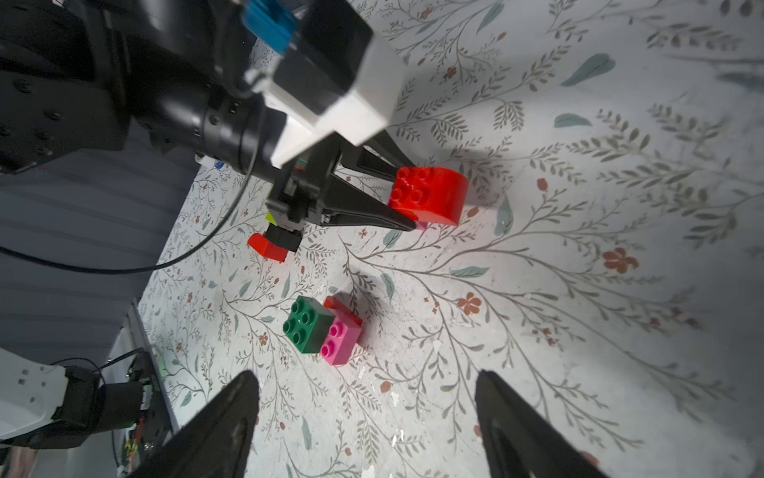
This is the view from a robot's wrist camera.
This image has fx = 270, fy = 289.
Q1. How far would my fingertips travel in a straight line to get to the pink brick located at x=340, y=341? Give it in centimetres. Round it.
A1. Roughly 12 centimeters

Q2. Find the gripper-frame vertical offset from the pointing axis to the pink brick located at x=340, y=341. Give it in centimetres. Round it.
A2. Down 8 centimeters

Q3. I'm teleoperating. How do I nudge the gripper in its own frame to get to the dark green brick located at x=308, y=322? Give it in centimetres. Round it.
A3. Left 5 centimeters / down 6 centimeters / forward 10 centimeters

